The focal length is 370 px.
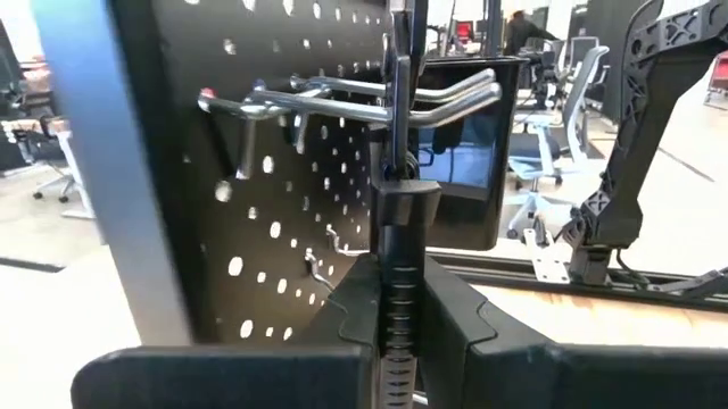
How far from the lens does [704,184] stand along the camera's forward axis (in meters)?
3.09

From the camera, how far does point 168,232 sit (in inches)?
3.24

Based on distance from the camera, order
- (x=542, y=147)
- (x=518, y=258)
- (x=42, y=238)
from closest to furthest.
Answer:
(x=518, y=258)
(x=542, y=147)
(x=42, y=238)

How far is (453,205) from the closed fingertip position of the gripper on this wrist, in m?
0.18

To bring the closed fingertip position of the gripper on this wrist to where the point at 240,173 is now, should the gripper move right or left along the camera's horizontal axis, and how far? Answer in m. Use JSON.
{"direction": "left", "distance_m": 0.046}

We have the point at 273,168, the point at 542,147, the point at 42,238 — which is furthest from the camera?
the point at 42,238

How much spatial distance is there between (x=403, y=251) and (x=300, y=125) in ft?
0.24

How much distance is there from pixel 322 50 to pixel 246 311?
0.351 ft

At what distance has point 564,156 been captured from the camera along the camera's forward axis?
2349mm

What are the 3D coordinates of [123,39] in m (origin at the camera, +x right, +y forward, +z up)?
(-0.045, 0.067, 0.031)

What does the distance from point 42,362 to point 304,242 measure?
0.64 meters

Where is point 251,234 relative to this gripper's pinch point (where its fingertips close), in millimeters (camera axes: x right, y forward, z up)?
(-47, 8, 10)

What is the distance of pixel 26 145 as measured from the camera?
3092 millimetres

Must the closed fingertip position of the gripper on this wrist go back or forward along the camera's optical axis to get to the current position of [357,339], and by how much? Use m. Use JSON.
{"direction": "back", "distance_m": 0.050}

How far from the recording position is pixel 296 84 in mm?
132

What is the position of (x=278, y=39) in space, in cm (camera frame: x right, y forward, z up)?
(-2.8, 11.8, 5.4)

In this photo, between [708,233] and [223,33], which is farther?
[708,233]

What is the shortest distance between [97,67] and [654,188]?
3.89m

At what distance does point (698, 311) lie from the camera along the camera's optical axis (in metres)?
0.57

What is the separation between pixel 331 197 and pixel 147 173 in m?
0.11

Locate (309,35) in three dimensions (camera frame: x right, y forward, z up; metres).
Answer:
(-0.022, 0.141, 0.066)

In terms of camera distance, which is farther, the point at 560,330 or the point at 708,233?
the point at 708,233

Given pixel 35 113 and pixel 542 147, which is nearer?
pixel 542 147

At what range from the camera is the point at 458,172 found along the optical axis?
0.868 ft

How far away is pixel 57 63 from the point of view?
6.6 centimetres

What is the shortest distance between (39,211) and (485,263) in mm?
3917

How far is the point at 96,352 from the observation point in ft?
1.83
